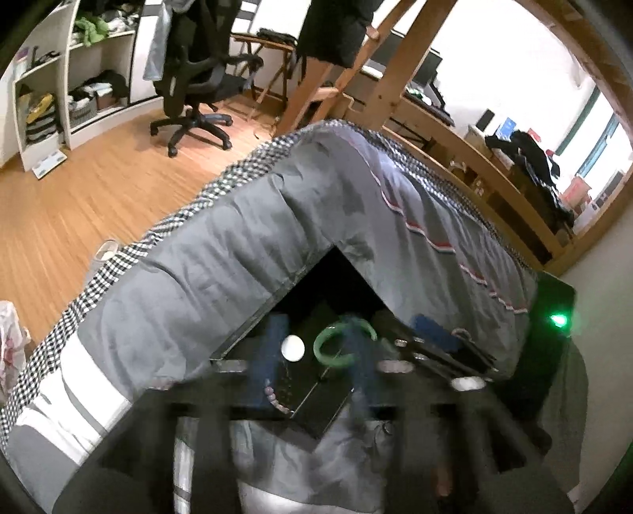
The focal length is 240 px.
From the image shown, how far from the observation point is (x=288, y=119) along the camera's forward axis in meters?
0.61

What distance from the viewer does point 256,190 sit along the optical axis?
0.29 metres

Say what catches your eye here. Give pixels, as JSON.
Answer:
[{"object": "beaded bracelet", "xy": [273, 397]}]

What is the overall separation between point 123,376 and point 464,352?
0.30 m

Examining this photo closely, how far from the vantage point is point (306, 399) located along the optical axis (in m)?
0.25

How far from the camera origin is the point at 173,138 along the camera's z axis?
1103mm

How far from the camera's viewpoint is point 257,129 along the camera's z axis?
162.1 cm

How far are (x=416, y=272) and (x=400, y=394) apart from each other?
37.9 cm

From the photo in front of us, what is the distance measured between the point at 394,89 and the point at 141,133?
5.155 ft

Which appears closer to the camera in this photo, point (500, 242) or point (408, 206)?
point (408, 206)

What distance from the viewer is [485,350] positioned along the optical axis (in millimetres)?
368

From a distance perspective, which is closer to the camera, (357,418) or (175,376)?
(175,376)

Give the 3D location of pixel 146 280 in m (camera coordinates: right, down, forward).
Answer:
(-0.165, 0.017, 0.199)

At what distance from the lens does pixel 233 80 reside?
1093 mm

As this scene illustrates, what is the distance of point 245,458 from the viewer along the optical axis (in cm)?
17.1

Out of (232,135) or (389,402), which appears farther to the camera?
(232,135)

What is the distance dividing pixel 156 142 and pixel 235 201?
1.45 m

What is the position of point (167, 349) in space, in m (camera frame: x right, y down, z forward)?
(-0.132, 0.078, 0.182)
